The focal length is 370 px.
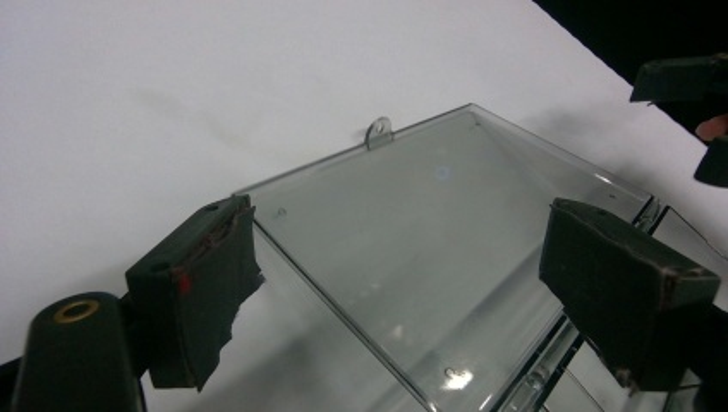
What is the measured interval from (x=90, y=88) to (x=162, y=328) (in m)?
0.159

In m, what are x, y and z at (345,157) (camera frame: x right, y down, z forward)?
(-0.010, -0.026, 0.199)

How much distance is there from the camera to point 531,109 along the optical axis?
0.299 meters

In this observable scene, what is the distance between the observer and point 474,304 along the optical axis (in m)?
0.174

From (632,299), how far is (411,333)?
0.099 m

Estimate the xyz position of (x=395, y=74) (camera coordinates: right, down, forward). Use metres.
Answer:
(0.022, -0.092, 0.261)

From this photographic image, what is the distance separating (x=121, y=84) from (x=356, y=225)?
13.1 centimetres

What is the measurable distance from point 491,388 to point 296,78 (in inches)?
7.51

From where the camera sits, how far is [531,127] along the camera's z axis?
283 millimetres

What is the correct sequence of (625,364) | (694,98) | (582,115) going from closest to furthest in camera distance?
(625,364), (694,98), (582,115)

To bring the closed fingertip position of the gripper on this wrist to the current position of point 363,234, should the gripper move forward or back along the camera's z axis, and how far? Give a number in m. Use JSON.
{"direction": "forward", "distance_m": 0.062}

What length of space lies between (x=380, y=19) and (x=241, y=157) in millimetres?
188

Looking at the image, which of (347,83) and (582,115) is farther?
(582,115)

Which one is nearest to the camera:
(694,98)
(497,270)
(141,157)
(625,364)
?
(625,364)

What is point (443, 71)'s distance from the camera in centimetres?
28.5

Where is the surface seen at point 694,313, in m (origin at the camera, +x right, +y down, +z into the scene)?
(0.055, 0.018, 0.062)

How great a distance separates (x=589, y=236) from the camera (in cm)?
7.9

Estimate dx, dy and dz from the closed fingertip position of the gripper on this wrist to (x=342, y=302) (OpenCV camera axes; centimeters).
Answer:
(-1.8, 3.2, 3.9)

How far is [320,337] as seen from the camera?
0.466 ft

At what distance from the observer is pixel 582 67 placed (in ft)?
1.282

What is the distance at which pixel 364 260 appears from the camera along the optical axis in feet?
0.551

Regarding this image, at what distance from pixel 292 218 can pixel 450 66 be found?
199 millimetres

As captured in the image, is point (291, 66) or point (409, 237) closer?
point (409, 237)

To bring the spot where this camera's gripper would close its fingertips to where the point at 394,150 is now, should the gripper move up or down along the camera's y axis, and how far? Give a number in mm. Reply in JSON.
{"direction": "up", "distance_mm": 40}

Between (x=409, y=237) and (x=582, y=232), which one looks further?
(x=409, y=237)

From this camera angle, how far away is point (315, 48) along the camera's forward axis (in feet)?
0.802

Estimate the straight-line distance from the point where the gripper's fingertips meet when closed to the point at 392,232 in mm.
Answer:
69
